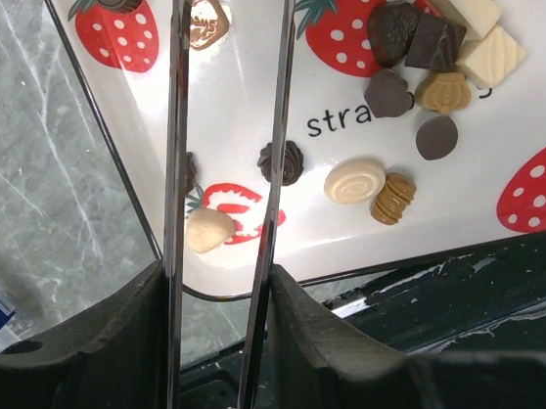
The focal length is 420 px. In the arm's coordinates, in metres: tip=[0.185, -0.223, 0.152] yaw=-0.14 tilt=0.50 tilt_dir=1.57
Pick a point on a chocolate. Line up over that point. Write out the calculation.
Chocolate: at (394, 17)
Going straight down, the gripper lands at: (244, 166)
Offset right in the picture: about 0.078 m
Offset up in the picture: about 0.089 m
Picture right, in the arm's axes = (cos(yaw), sin(yaw)) = (cos(-0.14), sin(-0.14)) = (0.990, -0.140)
Picture up, in the arm's axes = (-sin(yaw), cos(yaw)) = (0.140, 0.990)
Move = offset right * picture right + offset up * picture up = 0.078 * (0.990, -0.140) + 0.089 * (0.140, 0.990) = (0.090, 0.077) m
New position = tip + move = (0.185, -0.223) + (0.090, 0.077) = (0.275, -0.146) m
Length of the move = sqrt(0.090^2 + 0.077^2) = 0.118 m
Lined up before the move (within 0.02 m)? 0.118 >= 0.02, so no
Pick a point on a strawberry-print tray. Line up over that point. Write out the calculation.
Strawberry-print tray: at (544, 169)
Going straight down, the gripper lands at: (244, 166)
Offset right in the picture: about 0.185 m
Offset up in the picture: about 0.007 m
Picture right, in the arm's axes = (cos(yaw), sin(yaw)) = (cos(-0.14), sin(-0.14)) = (0.990, -0.140)
Picture up, in the arm's axes = (-sin(yaw), cos(yaw)) = (0.140, 0.990)
Move = offset right * picture right + offset up * picture up = 0.185 * (0.990, -0.140) + 0.007 * (0.140, 0.990) = (0.184, -0.019) m
New position = tip + move = (0.185, -0.223) + (0.184, -0.019) = (0.369, -0.242) m
Length of the move = sqrt(0.184^2 + (-0.019)^2) = 0.185 m
Lined up before the move (within 0.02 m)? 0.185 >= 0.02, so no
